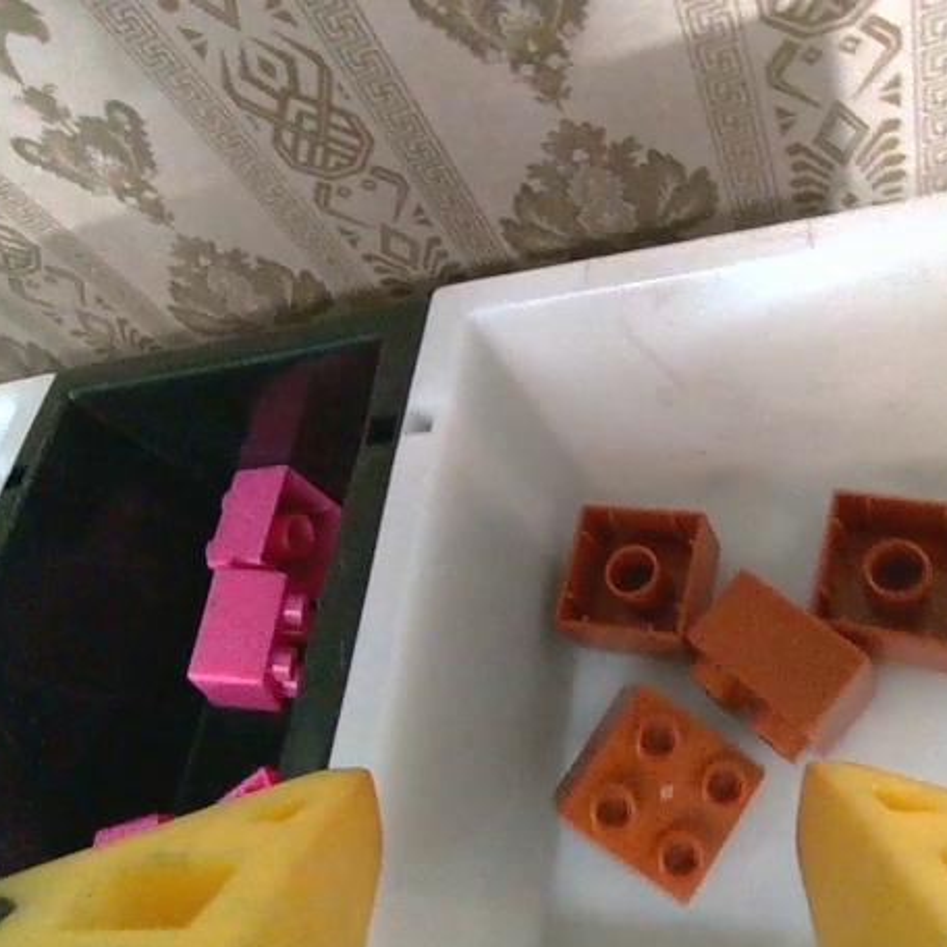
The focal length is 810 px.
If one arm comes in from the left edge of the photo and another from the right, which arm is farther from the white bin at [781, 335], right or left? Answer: left
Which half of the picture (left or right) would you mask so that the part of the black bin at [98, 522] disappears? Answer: left
